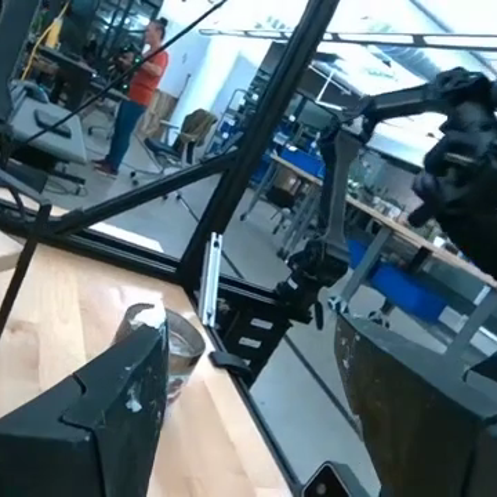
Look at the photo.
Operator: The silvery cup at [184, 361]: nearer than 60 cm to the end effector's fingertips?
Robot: yes
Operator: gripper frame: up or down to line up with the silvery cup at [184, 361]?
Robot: down
